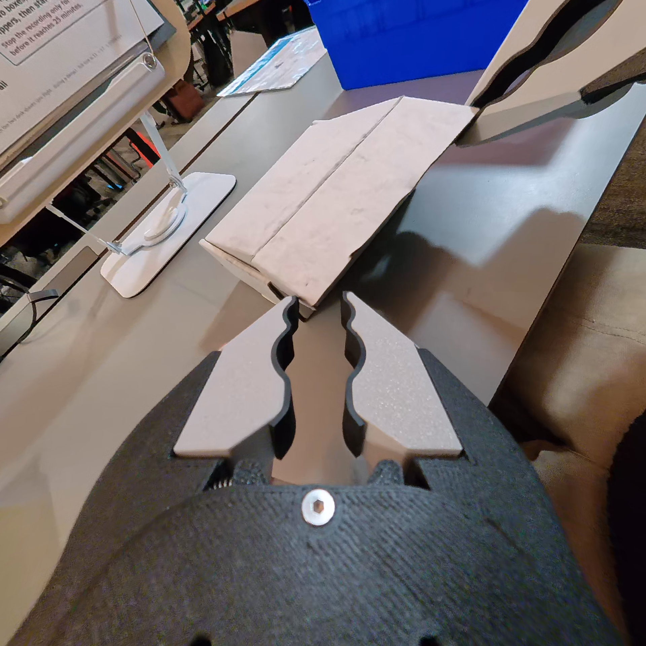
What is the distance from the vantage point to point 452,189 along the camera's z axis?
21.7 centimetres

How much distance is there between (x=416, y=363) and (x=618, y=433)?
0.18m

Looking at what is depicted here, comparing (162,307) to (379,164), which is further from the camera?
(162,307)

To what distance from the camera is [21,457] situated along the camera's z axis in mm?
280

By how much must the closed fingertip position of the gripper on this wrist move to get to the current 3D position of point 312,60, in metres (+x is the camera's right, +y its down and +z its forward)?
(-0.020, -0.475, 0.352)

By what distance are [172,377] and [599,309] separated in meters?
0.36

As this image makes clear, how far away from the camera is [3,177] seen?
0.22 meters

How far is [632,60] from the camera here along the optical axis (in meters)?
0.11

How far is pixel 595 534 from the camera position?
0.497 feet

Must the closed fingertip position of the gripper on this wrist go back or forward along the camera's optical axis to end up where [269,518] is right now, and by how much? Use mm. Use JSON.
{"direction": "back", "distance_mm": 104}

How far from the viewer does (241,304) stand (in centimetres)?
25.5

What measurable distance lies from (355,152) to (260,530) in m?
0.20

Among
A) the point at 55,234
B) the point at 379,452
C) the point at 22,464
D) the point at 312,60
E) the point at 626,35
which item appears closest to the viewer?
the point at 379,452

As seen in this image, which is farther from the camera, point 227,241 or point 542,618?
point 227,241

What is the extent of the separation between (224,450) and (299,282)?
3.70 inches

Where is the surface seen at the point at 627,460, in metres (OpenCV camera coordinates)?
(0.167, 0.075, 0.148)

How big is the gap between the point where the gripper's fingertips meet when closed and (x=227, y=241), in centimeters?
9.0

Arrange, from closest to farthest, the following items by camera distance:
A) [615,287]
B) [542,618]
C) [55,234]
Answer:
1. [542,618]
2. [615,287]
3. [55,234]

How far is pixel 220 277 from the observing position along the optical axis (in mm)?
292

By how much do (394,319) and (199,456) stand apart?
0.483 ft

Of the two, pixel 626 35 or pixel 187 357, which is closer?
pixel 626 35

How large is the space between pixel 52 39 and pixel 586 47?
387mm

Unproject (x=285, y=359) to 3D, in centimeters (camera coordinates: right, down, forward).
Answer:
(-1.5, 1.4, 10.4)

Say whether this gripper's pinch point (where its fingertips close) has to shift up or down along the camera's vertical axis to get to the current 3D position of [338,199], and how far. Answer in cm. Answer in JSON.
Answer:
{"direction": "up", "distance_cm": 5.8}

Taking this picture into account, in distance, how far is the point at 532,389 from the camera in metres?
0.21

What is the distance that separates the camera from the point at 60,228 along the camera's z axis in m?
1.76

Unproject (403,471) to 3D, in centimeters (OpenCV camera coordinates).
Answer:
(1.9, 3.5, 6.4)
